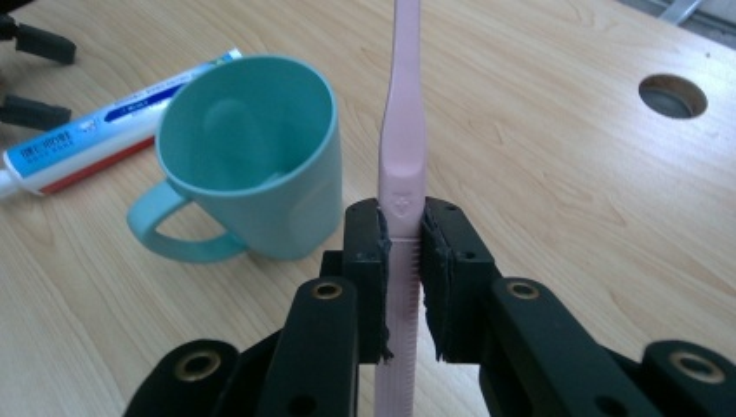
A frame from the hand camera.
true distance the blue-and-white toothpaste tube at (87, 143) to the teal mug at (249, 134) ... 13 cm
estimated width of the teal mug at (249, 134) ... 8 cm
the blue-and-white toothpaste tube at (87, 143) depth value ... 27 cm
